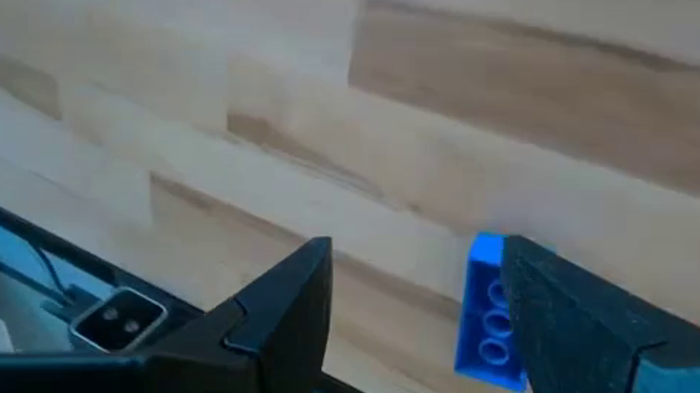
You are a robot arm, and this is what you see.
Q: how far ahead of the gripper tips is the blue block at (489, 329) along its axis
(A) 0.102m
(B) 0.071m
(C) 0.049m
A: B
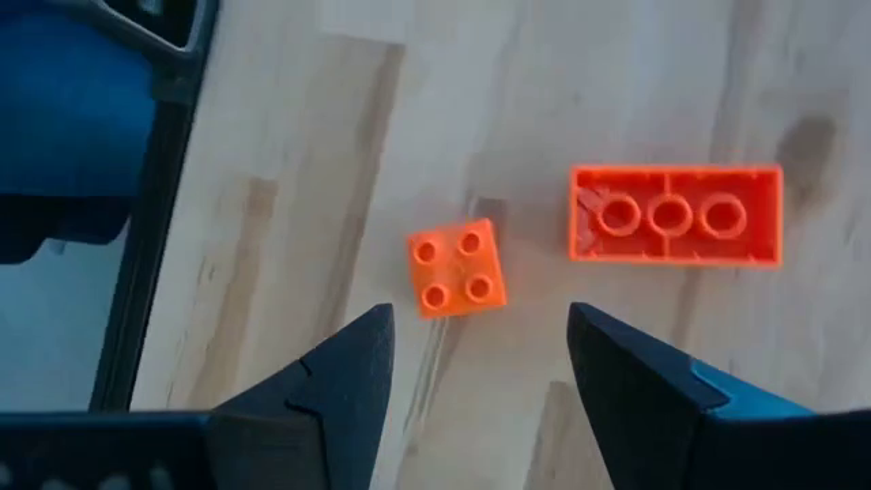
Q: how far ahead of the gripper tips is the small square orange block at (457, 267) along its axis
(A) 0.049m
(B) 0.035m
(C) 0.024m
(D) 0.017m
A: A
